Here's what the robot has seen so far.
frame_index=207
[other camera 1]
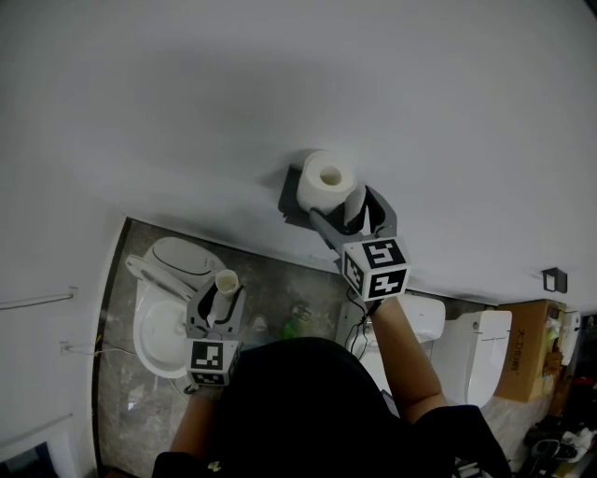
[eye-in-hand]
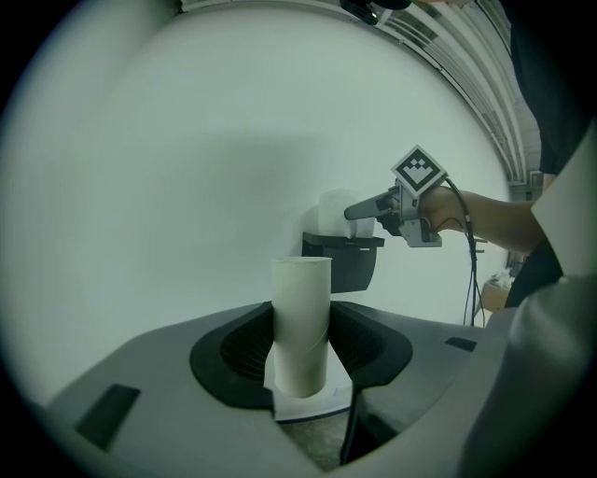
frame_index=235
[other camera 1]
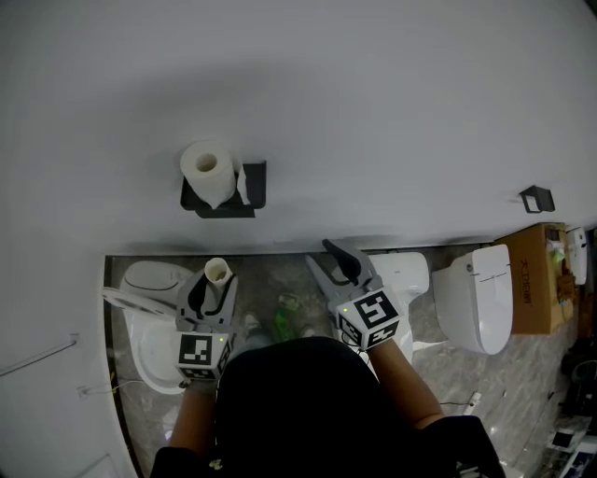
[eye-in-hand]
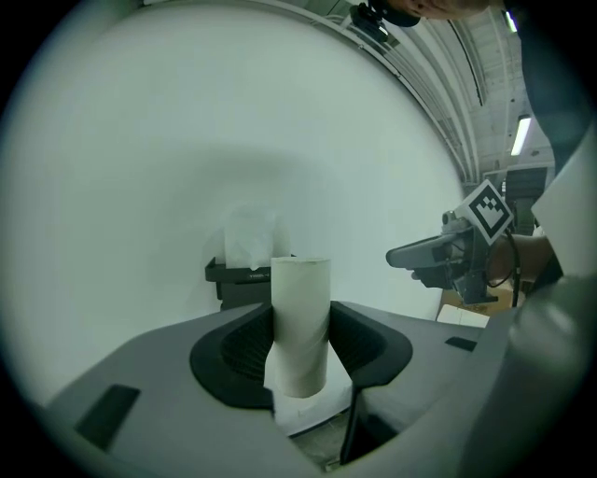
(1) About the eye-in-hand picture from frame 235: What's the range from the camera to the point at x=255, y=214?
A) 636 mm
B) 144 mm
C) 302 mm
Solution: C) 302 mm
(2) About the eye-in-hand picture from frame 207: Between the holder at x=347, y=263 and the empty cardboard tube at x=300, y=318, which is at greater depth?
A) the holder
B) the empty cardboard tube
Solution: A) the holder
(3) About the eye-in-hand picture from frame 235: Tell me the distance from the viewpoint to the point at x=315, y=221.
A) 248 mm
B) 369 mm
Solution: B) 369 mm
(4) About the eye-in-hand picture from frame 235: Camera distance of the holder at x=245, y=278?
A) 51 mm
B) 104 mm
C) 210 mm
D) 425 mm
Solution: C) 210 mm
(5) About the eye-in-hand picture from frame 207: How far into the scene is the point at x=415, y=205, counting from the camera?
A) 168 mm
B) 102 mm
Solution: A) 168 mm
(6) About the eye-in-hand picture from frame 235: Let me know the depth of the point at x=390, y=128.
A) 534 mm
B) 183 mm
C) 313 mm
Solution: A) 534 mm
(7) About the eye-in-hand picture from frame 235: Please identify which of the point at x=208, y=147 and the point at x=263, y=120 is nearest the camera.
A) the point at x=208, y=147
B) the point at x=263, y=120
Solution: A) the point at x=208, y=147
